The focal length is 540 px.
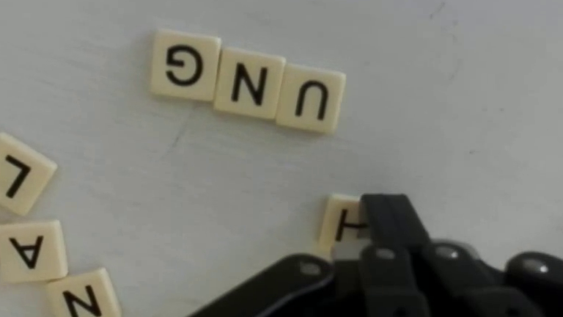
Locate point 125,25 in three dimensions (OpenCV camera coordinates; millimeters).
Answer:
(-45, -38, 156)

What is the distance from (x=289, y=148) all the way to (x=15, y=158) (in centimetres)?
8.1

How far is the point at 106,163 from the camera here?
16.5 cm

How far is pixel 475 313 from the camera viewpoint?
9.8 cm

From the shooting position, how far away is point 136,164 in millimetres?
166

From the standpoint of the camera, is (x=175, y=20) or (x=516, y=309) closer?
(x=516, y=309)

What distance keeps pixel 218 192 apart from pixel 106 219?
3.6 centimetres

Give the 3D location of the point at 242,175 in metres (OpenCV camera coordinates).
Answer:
(-0.012, 0.005, 0.170)

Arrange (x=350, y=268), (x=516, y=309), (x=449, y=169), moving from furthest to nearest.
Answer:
(x=449, y=169)
(x=350, y=268)
(x=516, y=309)

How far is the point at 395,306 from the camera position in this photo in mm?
99

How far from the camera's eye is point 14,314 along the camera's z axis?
0.571 feet

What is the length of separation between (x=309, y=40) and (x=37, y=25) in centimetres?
7.8

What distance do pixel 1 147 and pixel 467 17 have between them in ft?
0.473

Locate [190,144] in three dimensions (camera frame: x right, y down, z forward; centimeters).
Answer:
(-2.8, -0.4, 16.6)

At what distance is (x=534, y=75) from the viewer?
0.561 feet

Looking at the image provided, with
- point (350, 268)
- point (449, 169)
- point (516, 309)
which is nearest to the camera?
point (516, 309)

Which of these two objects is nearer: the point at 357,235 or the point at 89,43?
the point at 89,43

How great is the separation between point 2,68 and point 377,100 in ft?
0.364

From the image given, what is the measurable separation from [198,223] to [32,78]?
0.065m

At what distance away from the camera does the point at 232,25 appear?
15.8 cm

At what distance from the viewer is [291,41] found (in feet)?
0.529

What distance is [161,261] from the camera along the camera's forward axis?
0.572 ft
